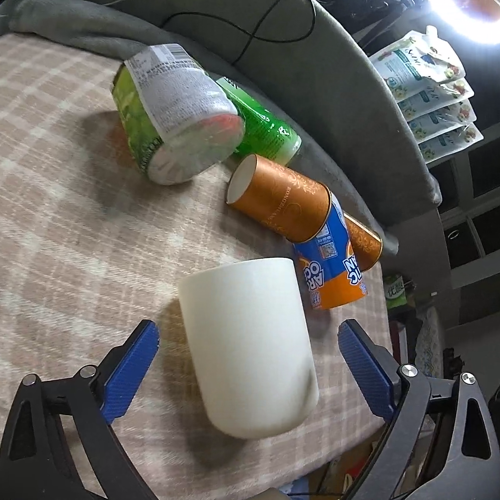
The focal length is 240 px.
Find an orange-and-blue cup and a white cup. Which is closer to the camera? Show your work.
Orange-and-blue cup: pixel (327, 259), depth: about 22.5 cm
White cup: pixel (244, 316), depth: about 10.8 cm
Comparison: 10.8 < 22.5
Closer to the camera: white cup
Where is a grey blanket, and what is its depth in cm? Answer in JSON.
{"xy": [321, 79], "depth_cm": 23.6}
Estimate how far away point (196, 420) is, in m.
0.13
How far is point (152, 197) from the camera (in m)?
0.17
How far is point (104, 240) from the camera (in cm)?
13.3
